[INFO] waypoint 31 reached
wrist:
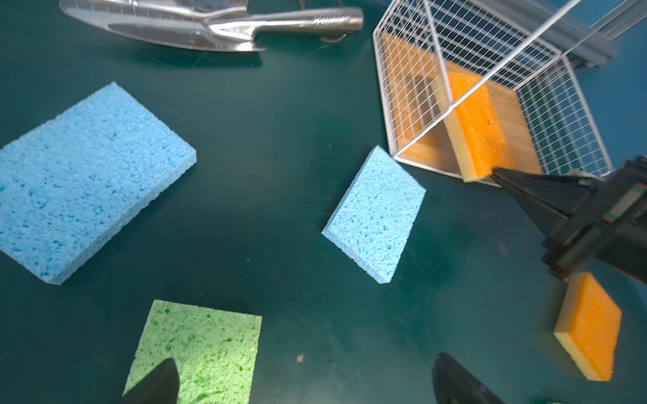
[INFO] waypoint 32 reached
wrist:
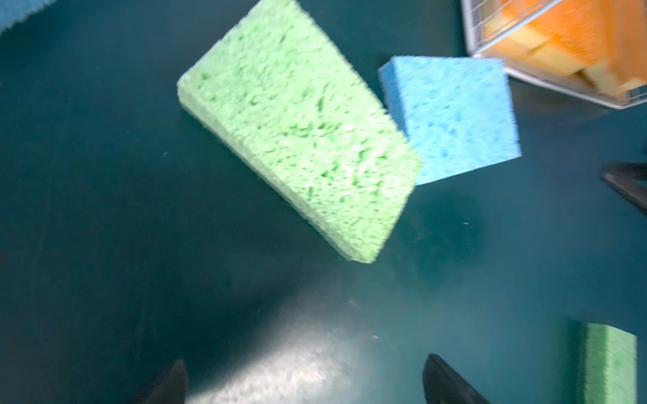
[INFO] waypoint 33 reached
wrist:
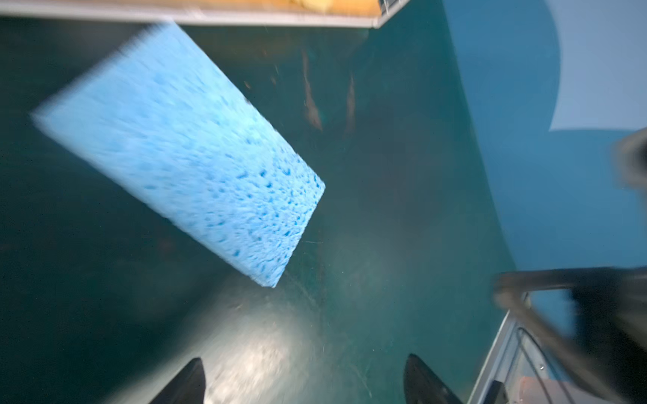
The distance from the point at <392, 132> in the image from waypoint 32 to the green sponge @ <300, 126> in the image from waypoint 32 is 5.5 centimetres.
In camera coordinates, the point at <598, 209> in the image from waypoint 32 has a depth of 30.4 centimetres.
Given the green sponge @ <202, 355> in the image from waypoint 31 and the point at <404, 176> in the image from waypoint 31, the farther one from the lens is the point at <404, 176> in the image from waypoint 31.
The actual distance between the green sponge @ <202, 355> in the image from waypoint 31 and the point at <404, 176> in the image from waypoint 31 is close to 23.8 centimetres.
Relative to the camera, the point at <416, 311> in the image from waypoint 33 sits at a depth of 24.9 centimetres.
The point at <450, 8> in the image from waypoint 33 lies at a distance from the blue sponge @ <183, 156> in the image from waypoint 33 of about 43.7 centimetres.
